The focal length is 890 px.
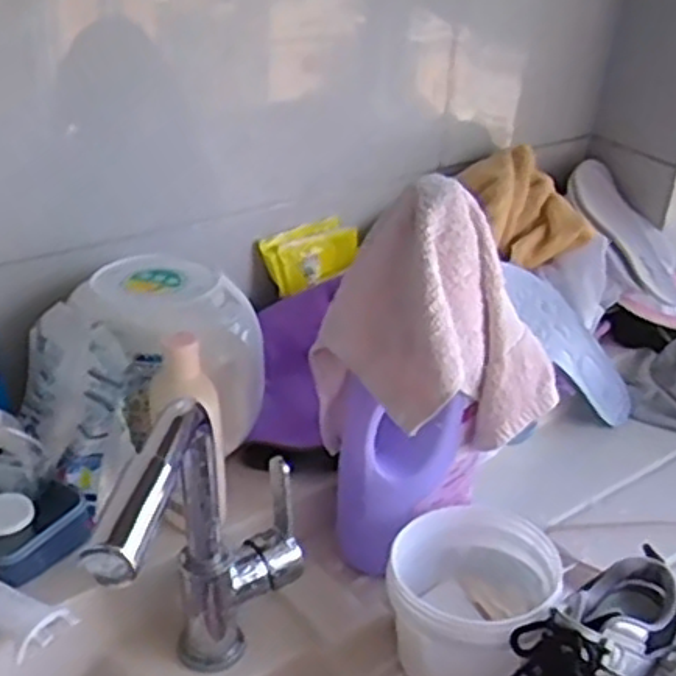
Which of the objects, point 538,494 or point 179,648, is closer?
point 179,648

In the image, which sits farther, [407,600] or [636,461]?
[636,461]

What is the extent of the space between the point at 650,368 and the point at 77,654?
661 millimetres

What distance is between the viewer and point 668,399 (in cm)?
96.4

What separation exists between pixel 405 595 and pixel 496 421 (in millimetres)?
155

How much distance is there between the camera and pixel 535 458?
952mm

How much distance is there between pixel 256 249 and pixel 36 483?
32.3 cm

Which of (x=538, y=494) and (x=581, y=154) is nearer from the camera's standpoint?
(x=538, y=494)

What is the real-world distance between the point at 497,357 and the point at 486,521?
0.14m

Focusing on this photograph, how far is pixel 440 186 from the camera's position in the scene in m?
0.62

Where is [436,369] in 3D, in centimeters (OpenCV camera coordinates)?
(6.6, 2.2, 59.4)

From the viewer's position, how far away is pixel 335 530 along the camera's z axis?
0.77 meters

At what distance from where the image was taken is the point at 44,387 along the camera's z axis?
29.11 inches

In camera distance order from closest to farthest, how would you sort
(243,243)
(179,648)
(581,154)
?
(179,648)
(243,243)
(581,154)

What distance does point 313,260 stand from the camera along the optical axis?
0.95 metres

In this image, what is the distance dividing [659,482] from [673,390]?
0.443 feet

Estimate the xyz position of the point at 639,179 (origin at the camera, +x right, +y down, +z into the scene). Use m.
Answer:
(0.378, -0.197, 1.127)

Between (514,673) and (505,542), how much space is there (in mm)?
123

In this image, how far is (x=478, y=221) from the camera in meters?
0.63

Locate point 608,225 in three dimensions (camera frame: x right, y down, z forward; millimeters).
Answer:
(315, -131, 1044)

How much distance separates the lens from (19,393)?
755 millimetres

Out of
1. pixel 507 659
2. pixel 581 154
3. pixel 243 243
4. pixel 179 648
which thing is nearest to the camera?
pixel 507 659

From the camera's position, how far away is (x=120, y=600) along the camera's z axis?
0.68 metres
